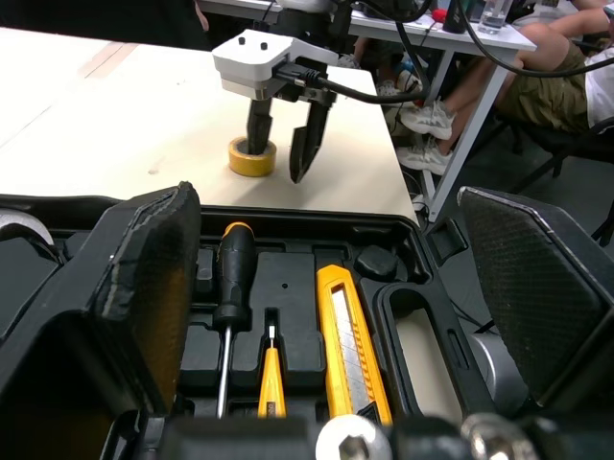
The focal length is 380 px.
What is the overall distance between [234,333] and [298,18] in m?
0.22

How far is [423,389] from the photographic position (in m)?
0.23

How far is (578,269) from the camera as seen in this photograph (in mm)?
60

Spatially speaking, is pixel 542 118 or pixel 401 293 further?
pixel 542 118

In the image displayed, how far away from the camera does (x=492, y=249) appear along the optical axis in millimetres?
84

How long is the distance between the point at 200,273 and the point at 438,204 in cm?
121.3

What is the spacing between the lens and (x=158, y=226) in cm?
6.7

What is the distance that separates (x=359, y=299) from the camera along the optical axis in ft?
0.80

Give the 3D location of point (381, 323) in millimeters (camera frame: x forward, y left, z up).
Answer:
(221, -43, -55)

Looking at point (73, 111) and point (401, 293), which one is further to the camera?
point (73, 111)

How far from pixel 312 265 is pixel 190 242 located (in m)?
0.17

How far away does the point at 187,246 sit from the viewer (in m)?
0.08

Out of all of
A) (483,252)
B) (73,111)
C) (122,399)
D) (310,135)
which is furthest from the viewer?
(73,111)

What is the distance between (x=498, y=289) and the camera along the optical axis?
3.22 inches

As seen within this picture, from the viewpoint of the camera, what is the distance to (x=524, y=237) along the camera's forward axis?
7.2 cm

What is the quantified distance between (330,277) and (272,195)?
12.0 cm

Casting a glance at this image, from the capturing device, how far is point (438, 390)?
229 millimetres

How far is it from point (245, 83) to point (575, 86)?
1371 millimetres

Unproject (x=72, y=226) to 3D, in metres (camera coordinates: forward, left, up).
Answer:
(0.268, 0.169, 0.002)

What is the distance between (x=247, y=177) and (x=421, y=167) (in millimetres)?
1221

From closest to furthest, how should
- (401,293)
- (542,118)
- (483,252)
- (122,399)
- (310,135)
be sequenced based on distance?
(122,399), (483,252), (401,293), (310,135), (542,118)

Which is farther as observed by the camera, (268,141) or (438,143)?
(438,143)

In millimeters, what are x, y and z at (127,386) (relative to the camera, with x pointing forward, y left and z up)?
(63, 31, -27)
